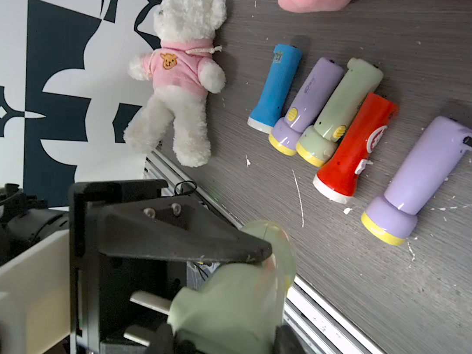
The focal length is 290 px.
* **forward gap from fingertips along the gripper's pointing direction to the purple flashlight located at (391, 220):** 0.178 meters
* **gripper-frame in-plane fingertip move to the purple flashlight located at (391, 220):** right by 0.156 meters, down by 0.082 meters
